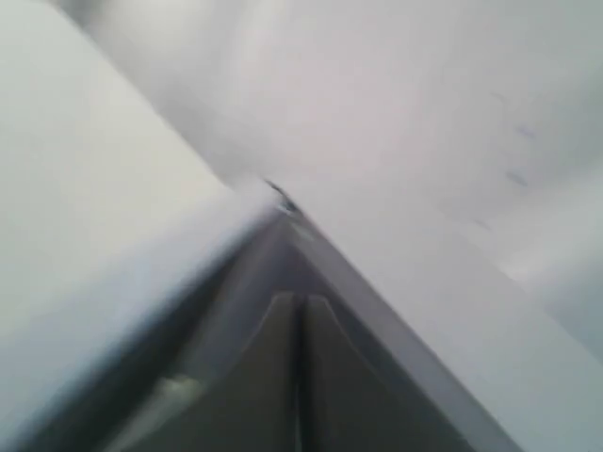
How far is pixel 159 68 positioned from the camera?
86.8 cm

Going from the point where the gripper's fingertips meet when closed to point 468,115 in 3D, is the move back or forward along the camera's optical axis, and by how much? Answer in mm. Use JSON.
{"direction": "forward", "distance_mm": 489}

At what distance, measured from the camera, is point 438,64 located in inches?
24.46

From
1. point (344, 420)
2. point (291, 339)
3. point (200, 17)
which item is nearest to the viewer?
point (344, 420)

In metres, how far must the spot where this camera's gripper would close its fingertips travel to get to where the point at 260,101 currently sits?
0.688

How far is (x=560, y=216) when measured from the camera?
569 mm

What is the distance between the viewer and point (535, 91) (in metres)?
0.565

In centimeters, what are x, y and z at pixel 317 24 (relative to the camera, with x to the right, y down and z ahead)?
(2.5, -27.3, 70.2)

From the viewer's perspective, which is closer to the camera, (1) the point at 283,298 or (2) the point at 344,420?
(2) the point at 344,420

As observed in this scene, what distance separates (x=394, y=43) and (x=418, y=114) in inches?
4.10

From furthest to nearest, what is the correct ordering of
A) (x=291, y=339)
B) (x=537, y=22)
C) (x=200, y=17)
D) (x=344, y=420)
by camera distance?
(x=200, y=17) > (x=537, y=22) > (x=291, y=339) > (x=344, y=420)

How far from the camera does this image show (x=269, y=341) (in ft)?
0.295

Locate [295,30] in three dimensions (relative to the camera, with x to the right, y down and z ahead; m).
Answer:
(-0.008, -0.271, 0.722)

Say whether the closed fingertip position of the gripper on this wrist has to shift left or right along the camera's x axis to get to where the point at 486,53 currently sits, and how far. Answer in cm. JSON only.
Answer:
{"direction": "right", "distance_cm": 23.5}

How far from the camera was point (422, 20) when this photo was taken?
24.57 inches

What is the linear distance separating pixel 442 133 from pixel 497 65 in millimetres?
104

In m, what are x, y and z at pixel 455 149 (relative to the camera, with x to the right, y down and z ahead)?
(0.207, -0.075, 0.624)

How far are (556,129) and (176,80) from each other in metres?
0.624

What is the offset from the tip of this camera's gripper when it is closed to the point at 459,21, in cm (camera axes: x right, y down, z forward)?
(20.4, -26.8, 48.1)

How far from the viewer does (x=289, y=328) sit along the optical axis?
0.316 feet

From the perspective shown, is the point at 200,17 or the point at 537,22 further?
the point at 200,17

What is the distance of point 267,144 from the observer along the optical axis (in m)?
0.780

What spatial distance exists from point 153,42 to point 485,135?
0.612 m

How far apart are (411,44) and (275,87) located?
0.227 metres

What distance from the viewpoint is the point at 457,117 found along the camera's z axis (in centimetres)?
61.7

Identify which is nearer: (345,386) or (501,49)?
(345,386)
